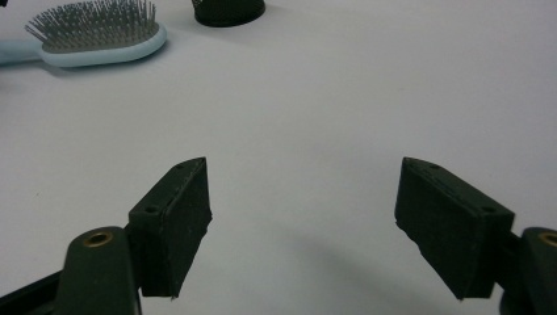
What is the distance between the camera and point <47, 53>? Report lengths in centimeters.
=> 26.4 cm
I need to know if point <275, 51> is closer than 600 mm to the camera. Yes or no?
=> yes
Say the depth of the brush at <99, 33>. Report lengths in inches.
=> 10.6 in
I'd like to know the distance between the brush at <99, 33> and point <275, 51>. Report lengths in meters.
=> 0.169 m
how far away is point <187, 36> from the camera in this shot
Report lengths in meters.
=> 0.300 m
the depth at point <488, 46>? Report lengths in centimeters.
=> 24.3 cm
